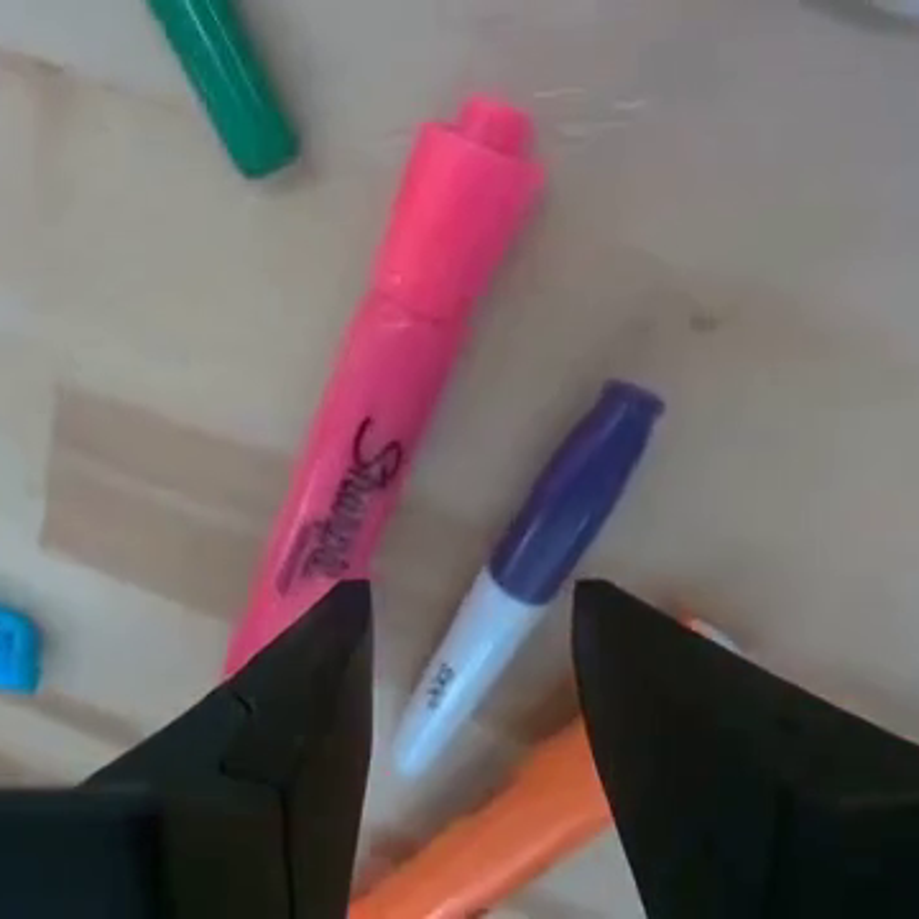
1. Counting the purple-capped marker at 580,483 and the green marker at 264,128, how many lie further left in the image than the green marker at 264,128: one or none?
none
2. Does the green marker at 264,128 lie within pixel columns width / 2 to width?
no
